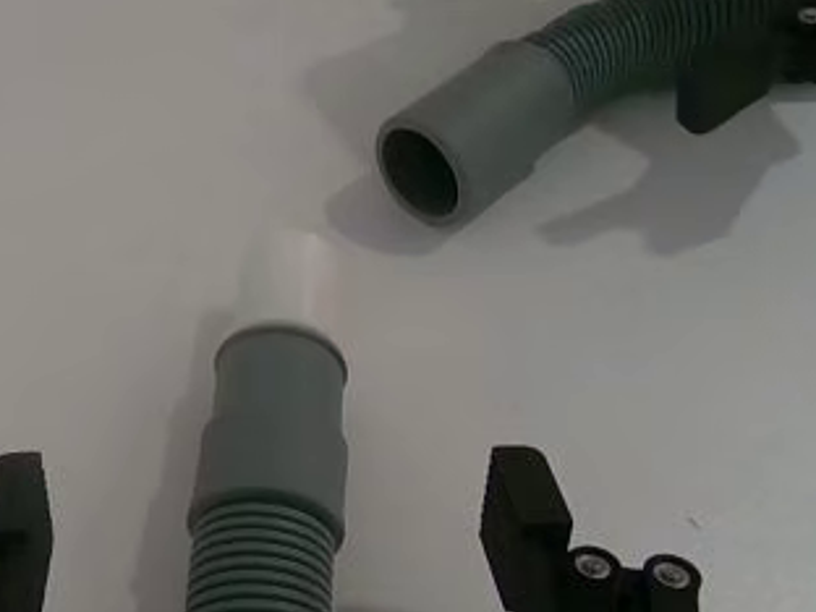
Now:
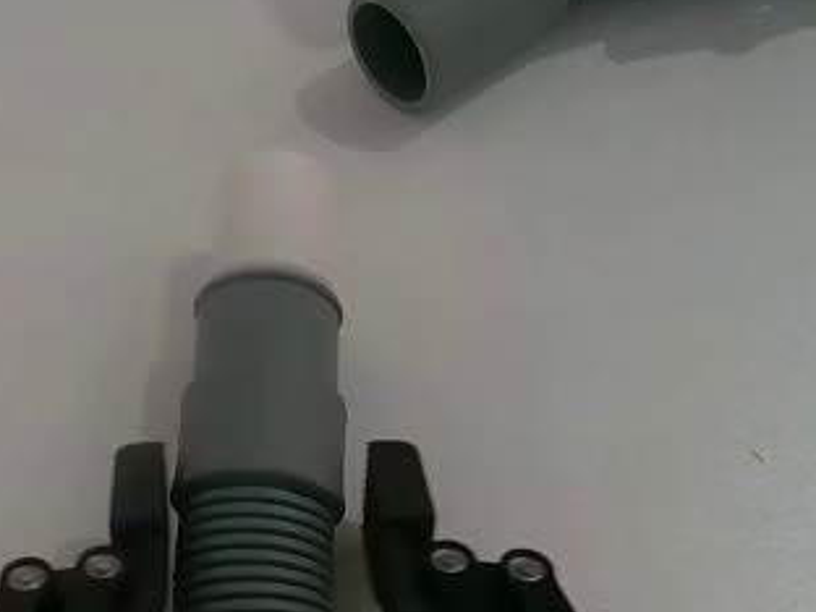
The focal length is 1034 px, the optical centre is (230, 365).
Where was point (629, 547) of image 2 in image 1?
hidden
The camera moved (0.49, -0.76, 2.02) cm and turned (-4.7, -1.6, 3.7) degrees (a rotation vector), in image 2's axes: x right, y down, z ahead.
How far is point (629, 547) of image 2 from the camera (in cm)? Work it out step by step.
Match in image 1: hidden, so can't triangulate
Depth by eye ≈ 15.2 cm
